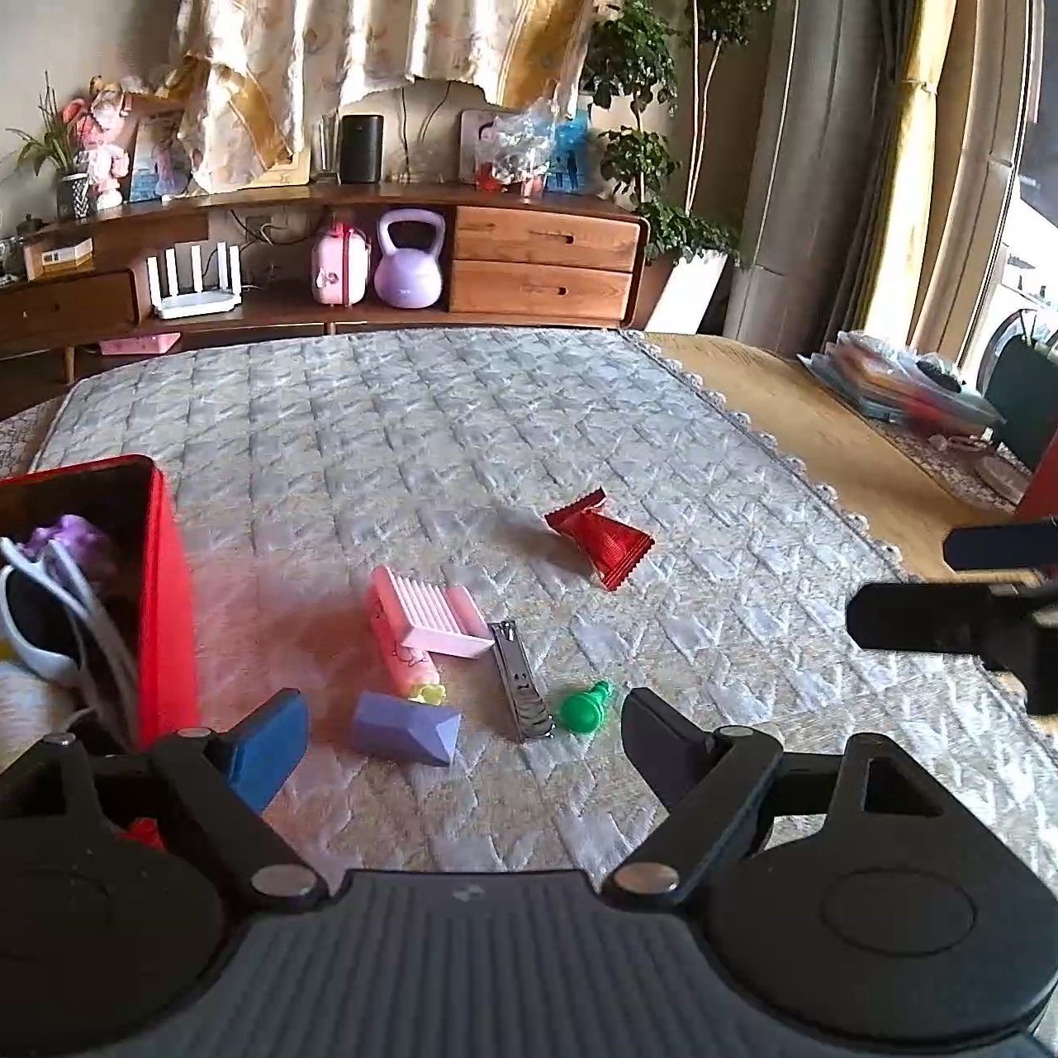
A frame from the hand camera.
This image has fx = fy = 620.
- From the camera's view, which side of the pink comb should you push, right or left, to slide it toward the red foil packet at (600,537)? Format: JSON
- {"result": "left"}
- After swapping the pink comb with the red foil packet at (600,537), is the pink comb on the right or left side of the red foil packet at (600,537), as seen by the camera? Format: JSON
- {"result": "right"}
